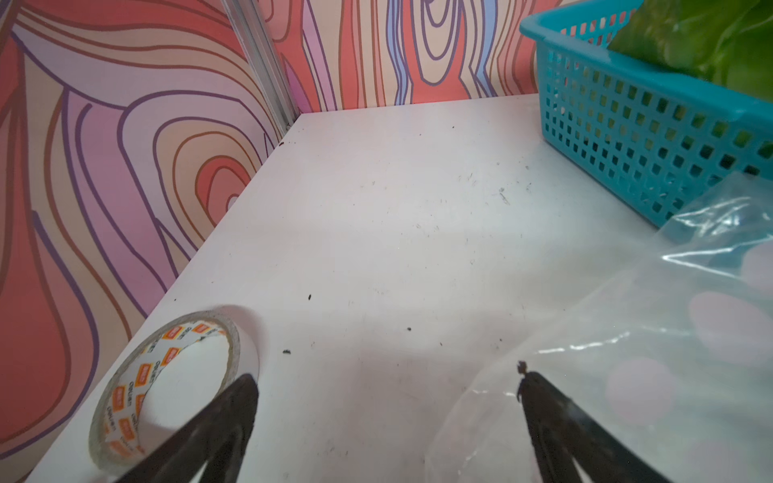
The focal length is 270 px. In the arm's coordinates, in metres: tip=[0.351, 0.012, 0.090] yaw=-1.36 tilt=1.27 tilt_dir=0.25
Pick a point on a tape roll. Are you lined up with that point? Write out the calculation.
Tape roll: at (116, 451)
Going straight down, the gripper lands at: (407, 442)
Error right in the image ≈ -0.164 m
Error up in the image ≈ -0.002 m
Image right, in the arm's axes = (cos(yaw), sin(yaw)) = (cos(-1.36), sin(-1.36)) = (0.209, -0.978)
Image up, in the arm's axes = (-sin(yaw), cos(yaw)) = (0.978, 0.209)
Move = error right × image right + error up × image up = -0.164 × (0.209, -0.978) + (-0.002) × (0.978, 0.209) = (-0.036, 0.160) m
New position = tip + move = (0.351, 0.012) + (-0.036, 0.160) = (0.315, 0.172) m
Length of the move = √((-0.036)² + 0.160²) = 0.164 m
Lined up (within 0.02 m)? 0.164 ≥ 0.02, so no
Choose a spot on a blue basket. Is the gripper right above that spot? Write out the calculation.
Blue basket: at (658, 131)
Going straight down, the gripper lands at: (407, 442)
Error right in the image ≈ 0.176 m
Error up in the image ≈ 0.133 m
Image right, in the arm's axes = (cos(yaw), sin(yaw)) = (cos(-1.36), sin(-1.36)) = (0.209, -0.978)
Image up, in the arm's axes = (-sin(yaw), cos(yaw)) = (0.978, 0.209)
Move = error right × image right + error up × image up = 0.176 × (0.209, -0.978) + 0.133 × (0.978, 0.209) = (0.167, -0.144) m
New position = tip + move = (0.351, 0.012) + (0.167, -0.144) = (0.518, -0.132) m
Length of the move = √(0.167² + (-0.144)²) = 0.221 m
Lined up (within 0.02 m)? 0.221 ≥ 0.02, so no
